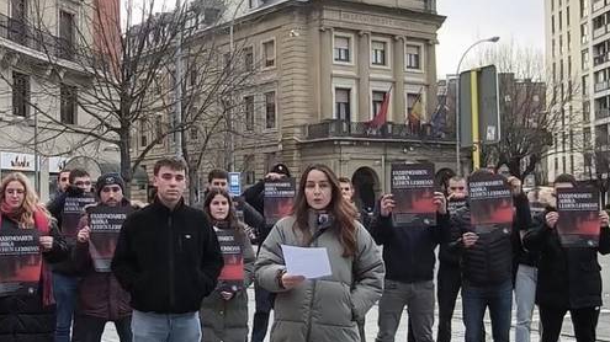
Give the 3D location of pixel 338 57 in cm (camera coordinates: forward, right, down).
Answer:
(5996, 237, -815)

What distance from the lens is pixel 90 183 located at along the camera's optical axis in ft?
28.5

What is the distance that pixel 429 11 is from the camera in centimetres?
6440

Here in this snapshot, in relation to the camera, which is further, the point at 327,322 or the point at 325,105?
the point at 325,105

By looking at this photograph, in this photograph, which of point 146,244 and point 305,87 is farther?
point 305,87

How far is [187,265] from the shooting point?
6087 mm

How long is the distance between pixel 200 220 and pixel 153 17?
15.7 m

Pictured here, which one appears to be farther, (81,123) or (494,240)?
(81,123)

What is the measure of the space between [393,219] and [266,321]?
2669mm

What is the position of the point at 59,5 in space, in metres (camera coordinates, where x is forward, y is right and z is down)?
(35.90, -10.71, -7.24)

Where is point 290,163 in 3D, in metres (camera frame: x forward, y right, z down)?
(59.36, -1.05, -0.57)

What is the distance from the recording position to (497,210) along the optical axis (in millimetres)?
7846

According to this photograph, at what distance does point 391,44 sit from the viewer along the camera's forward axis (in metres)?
62.7

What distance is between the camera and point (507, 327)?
26.6 ft

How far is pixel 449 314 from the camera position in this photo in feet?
31.4

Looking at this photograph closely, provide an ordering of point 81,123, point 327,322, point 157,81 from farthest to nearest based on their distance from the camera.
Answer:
1. point 81,123
2. point 157,81
3. point 327,322

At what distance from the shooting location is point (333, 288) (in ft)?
18.4

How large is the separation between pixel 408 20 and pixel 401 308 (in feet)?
187

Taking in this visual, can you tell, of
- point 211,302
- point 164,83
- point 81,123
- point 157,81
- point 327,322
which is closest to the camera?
point 327,322

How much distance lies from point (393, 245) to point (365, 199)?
154ft

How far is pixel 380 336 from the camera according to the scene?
7.95 meters

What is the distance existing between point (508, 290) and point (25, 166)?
31407mm

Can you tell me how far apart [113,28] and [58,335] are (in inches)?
692
